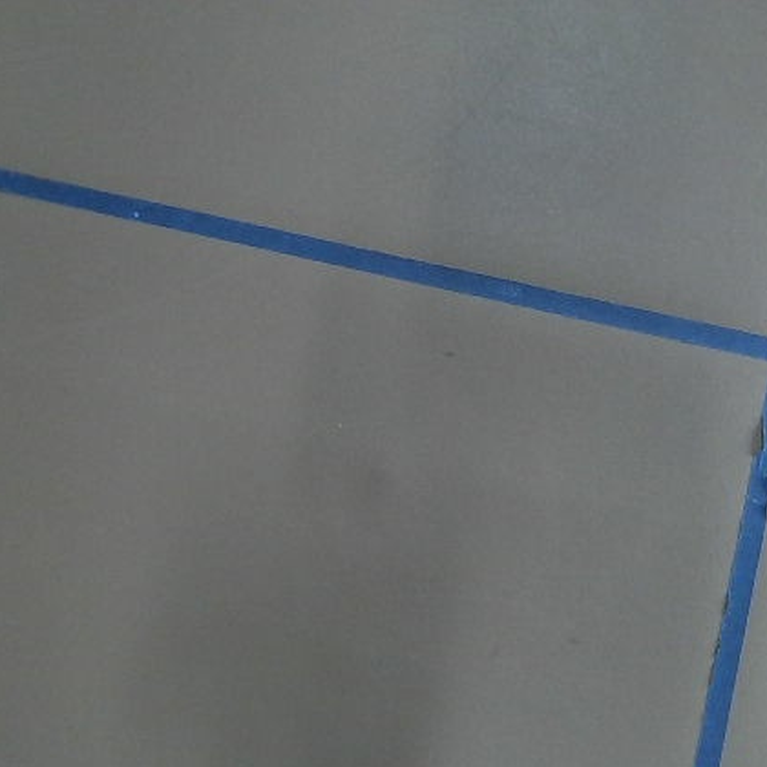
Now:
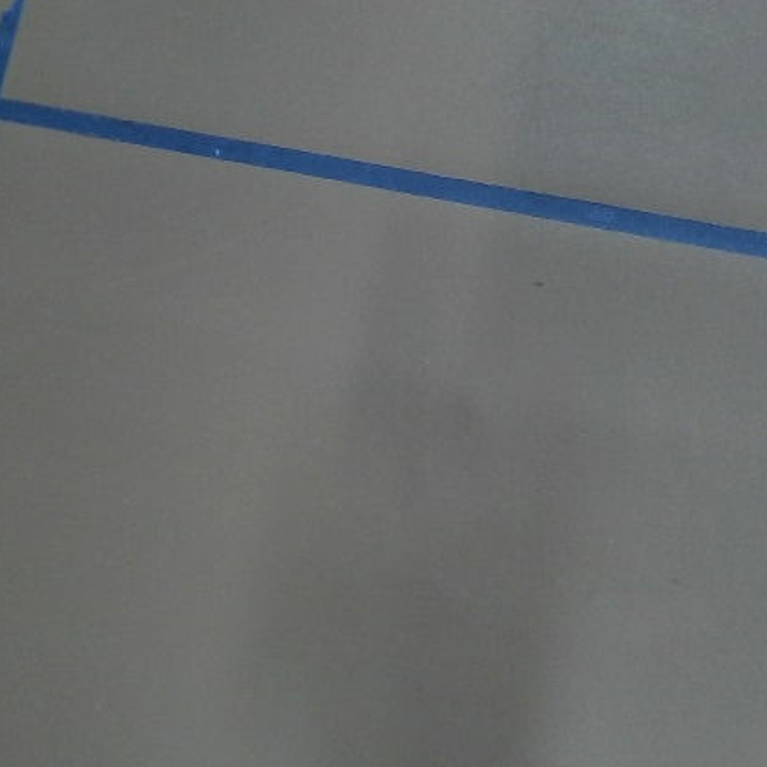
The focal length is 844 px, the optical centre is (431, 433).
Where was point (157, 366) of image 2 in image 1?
[69, 424]
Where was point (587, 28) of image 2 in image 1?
[497, 114]
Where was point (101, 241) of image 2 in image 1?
[14, 298]
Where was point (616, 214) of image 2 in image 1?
[522, 290]
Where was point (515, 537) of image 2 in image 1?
[423, 599]
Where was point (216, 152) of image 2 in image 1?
[135, 214]
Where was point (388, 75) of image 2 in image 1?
[307, 148]
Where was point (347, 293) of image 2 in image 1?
[263, 357]
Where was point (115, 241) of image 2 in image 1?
[29, 298]
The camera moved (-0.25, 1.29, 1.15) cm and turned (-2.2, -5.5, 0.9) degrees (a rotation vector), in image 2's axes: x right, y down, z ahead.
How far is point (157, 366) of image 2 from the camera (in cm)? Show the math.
In image 1: (69, 424)
Lens distortion: small
With the camera's turn undone = (69, 424) rotated by (2.2, 5.5, -0.9) degrees = (161, 397)
Disparity in y = 397 - 366 = 31 px
Pixels from centre = 397 - 433 = -36 px
Depth = (focal length * move down - pixels from centre * move ahead) / disparity = (844 * 1.29 - (-36) * 1.15) / 31 = (1088.76 - (-41.4)) / 31 = 1130.16 / 31 = 36.5 cm
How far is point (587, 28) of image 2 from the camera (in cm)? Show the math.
In image 1: (497, 114)
Lens distortion: small
With the camera's turn undone = (497, 114) rotated by (2.2, 5.5, -0.9) degrees = (576, 71)
Disparity in y = 71 - 28 = 43 px
Pixels from centre = 71 - 433 = -362 px
Depth = (focal length * move down - pixels from centre * move ahead) / disparity = (844 * 1.29 - (-362) * 1.15) / 43 = (1088.76 - (-416.3)) / 43 = 1505.06 / 43 = 35.0 cm
